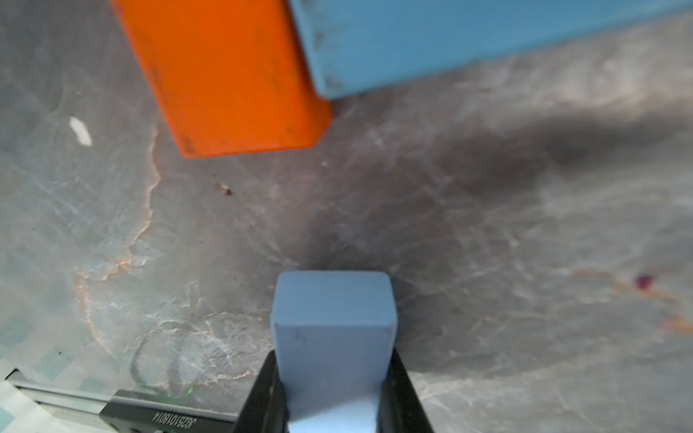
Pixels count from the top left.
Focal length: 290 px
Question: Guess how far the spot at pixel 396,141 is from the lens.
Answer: 2.2 in

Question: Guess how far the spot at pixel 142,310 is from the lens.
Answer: 5.0 in

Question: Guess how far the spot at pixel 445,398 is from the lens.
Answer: 3.9 in

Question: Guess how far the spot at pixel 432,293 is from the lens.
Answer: 2.9 in

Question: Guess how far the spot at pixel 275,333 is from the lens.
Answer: 2.7 in

